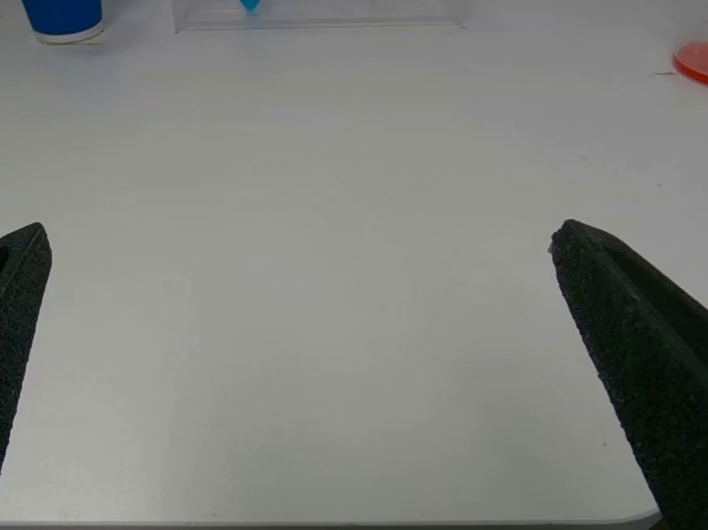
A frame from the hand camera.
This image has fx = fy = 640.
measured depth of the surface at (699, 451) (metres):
0.09
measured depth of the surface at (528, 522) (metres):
0.23
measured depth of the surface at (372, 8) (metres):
0.56
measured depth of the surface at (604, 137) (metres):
0.42
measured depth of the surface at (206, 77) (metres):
0.46
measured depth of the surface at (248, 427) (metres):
0.25
